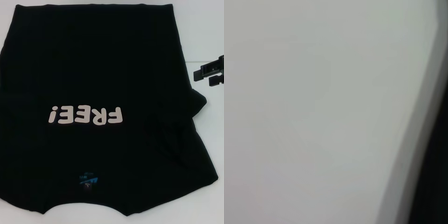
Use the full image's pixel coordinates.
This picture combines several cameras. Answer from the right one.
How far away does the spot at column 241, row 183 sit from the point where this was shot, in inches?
6.8 in

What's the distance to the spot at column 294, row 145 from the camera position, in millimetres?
192 mm

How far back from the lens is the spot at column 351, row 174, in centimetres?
20.5 cm

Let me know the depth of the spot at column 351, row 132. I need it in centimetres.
21.2 cm

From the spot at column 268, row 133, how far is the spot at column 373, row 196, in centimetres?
5.5 cm

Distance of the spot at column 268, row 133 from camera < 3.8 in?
no

